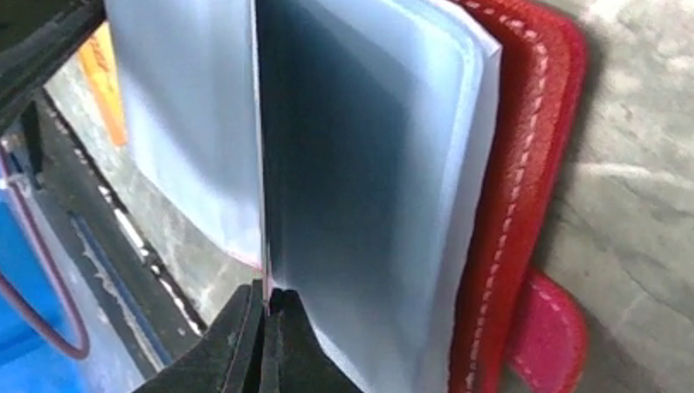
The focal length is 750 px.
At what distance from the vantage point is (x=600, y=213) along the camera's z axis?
0.341 ft

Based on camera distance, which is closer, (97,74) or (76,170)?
(97,74)

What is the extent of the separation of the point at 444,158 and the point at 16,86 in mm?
131

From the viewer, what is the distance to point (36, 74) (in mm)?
198

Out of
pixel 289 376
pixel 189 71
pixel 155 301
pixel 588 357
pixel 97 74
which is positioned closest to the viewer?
pixel 289 376

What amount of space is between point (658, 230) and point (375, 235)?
5.1cm

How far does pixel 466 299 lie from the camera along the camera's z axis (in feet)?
0.41

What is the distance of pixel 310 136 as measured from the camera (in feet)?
0.47

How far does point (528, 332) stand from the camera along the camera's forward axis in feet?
0.40

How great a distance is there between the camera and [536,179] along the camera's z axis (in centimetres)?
10.6

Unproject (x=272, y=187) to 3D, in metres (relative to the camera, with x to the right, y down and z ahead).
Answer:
(-0.017, -0.002, 0.164)

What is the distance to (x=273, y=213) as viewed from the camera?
0.545ft

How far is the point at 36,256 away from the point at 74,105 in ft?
0.96

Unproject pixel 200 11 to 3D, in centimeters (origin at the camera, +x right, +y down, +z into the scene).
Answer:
(-3.2, -4.0, 16.1)

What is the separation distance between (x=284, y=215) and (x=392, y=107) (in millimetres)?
53

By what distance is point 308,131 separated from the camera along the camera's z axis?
0.471ft

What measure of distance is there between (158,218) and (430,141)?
0.19 metres

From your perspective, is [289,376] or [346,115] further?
[346,115]

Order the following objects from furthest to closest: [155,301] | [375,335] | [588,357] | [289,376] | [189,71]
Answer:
[155,301], [189,71], [375,335], [588,357], [289,376]

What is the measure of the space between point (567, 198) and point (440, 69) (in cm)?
2.6

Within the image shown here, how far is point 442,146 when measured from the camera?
111mm

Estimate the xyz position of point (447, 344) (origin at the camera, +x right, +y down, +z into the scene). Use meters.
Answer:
(0.017, 0.026, 0.132)

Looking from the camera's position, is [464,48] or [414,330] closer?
[464,48]
